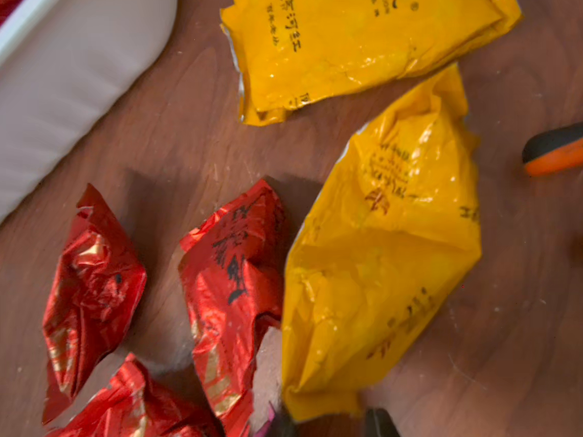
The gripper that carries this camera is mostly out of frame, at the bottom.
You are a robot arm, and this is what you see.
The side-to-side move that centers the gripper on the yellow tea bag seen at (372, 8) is 1.2 centimetres to the right.
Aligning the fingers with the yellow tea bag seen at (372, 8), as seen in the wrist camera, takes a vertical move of 10.1 centimetres up.
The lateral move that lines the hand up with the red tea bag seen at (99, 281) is 10.7 centimetres to the left.
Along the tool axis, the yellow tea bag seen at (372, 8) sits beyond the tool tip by 8.0 centimetres.
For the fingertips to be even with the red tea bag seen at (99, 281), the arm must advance 6.7 centimetres.
